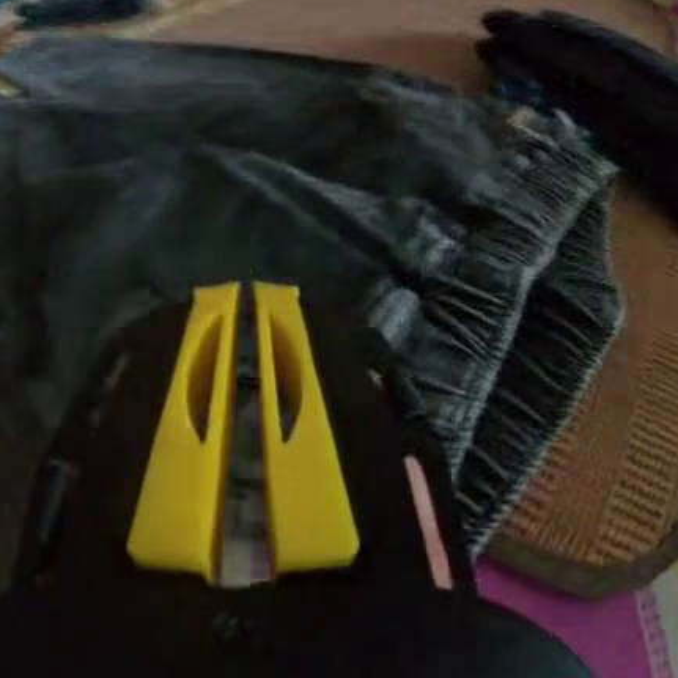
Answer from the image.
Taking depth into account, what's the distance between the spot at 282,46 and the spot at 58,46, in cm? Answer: About 55.9 cm apart.
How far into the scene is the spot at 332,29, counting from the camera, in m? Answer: That's 0.716 m.
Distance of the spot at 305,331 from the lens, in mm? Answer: Somewhere near 99 mm.
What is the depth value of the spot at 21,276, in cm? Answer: About 34.4 cm.
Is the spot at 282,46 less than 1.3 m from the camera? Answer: Yes
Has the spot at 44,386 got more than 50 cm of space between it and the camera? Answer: No
